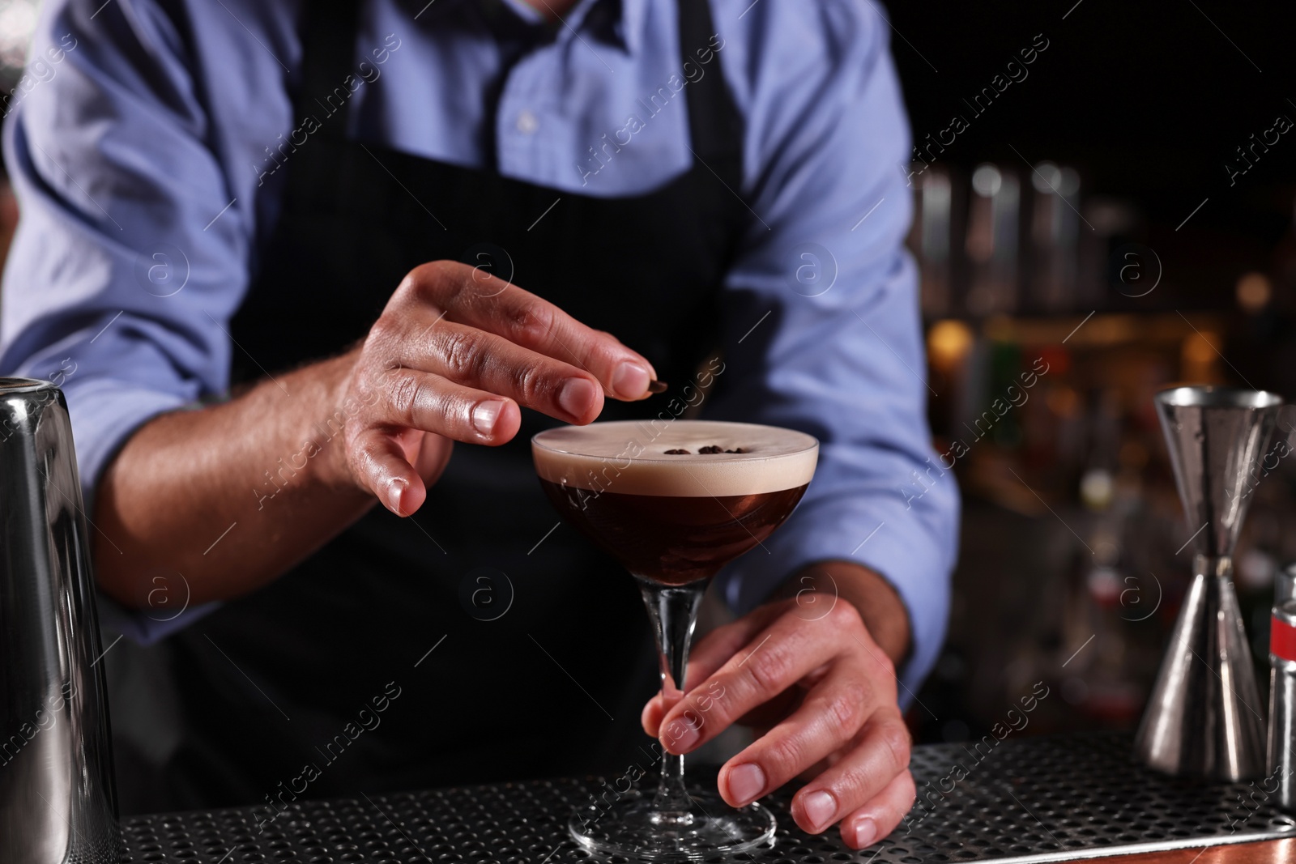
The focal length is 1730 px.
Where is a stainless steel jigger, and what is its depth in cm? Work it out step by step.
Pixel: (1208, 621)
Opposite edges: (1200, 776), (1220, 388)
Apparent span = sqrt((1220 - 1200)^2 + (776 - 388)^2) = 389 px
True span ≈ 13.5 cm
Depth = focal length * true span / apparent span = 1730 * 13.5 / 389 = 60.0 cm
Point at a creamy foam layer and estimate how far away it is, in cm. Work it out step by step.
Pixel: (674, 474)
Opposite edges: (531, 453), (816, 459)
Apparent span = sqrt((816 - 531)^2 + (459 - 453)^2) = 285 px
True span ≈ 9.0 cm
Depth = focal length * true span / apparent span = 1730 * 9.0 / 285 = 54.6 cm
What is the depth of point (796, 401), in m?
0.813
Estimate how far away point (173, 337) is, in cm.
76.0
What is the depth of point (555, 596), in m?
0.855
